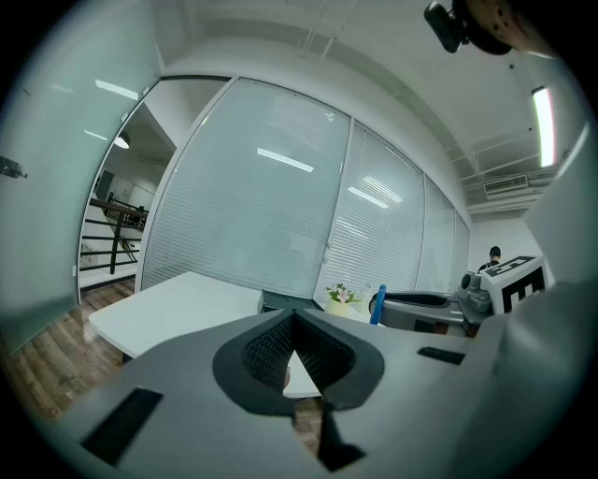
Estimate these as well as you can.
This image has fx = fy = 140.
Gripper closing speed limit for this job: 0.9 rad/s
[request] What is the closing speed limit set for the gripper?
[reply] 0.9 rad/s
[request] The point at 404,155 to the point at 285,302, how far, in centimeters? Just the number.
[reply] 186.4
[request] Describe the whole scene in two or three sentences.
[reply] A wide fisheye view shows a bright indoor room with large glass partitions, blinds and ceiling lights. A white table stands in front of the glass, with flowers and some grey and black equipment further to the right. The grey and black gripper fills the foreground, and a person's dark-haired or dark-capped head shows in the background on the right.
[request] Tell me the distance from the viewpoint to the point at 285,302. Measure in centimeters. Just the number.
[reply] 54.8
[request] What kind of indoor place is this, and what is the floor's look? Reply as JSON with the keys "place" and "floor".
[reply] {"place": "office or lab-like room", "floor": "brown wood-look planks"}
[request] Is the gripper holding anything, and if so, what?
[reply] No, the gripper does not appear to be holding anything.
